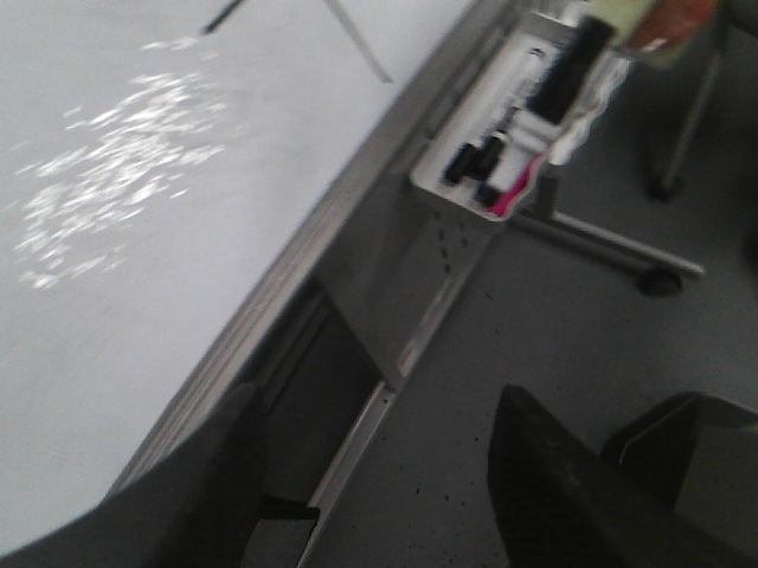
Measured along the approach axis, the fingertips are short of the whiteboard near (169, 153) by 15 centimeters.
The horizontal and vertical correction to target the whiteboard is 9 centimeters left and 3 centimeters up.
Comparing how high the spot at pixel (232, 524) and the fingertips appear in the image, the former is lower.
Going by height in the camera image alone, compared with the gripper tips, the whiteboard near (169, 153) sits higher.
